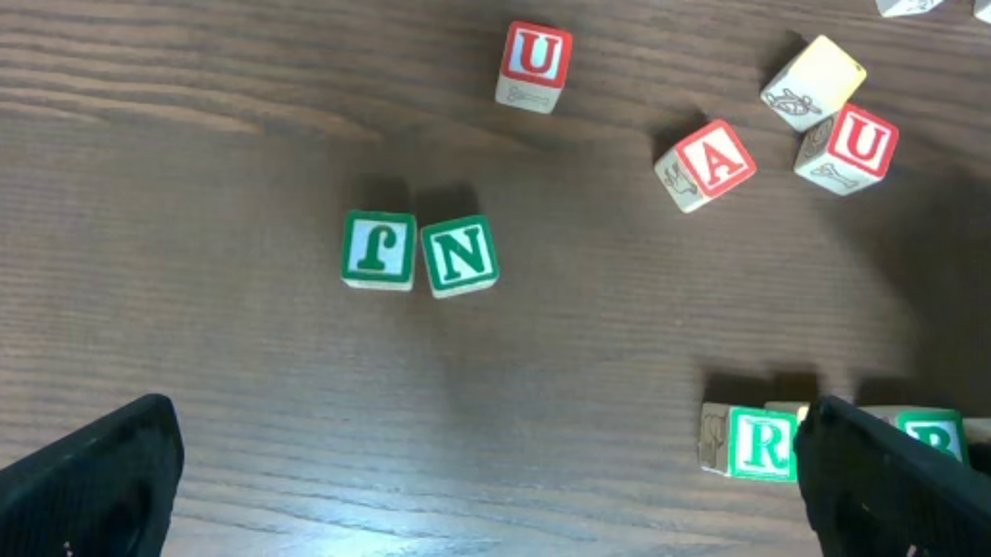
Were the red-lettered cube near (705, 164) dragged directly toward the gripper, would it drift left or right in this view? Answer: left
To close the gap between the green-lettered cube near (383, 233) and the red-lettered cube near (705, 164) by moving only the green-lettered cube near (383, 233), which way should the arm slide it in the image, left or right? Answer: right
